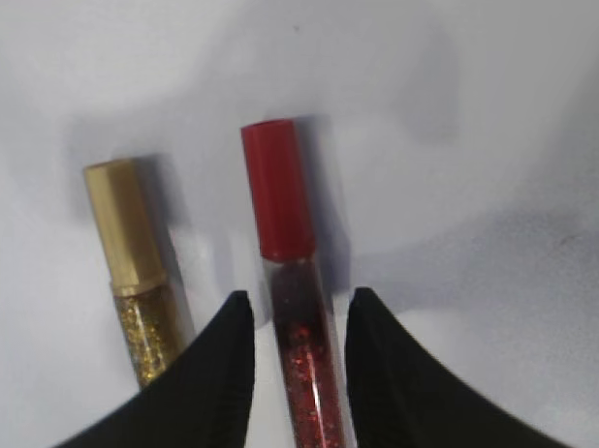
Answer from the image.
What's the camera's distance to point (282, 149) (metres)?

about 0.107 metres

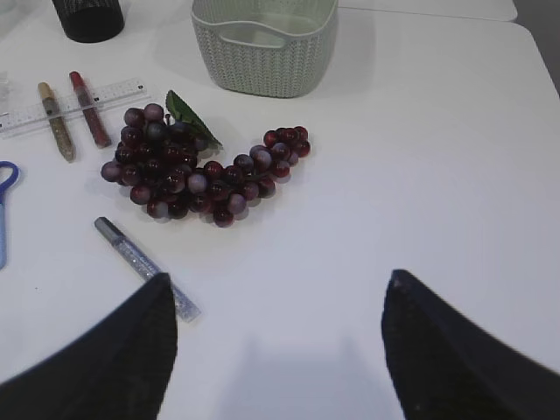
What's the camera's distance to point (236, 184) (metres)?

about 0.382 metres

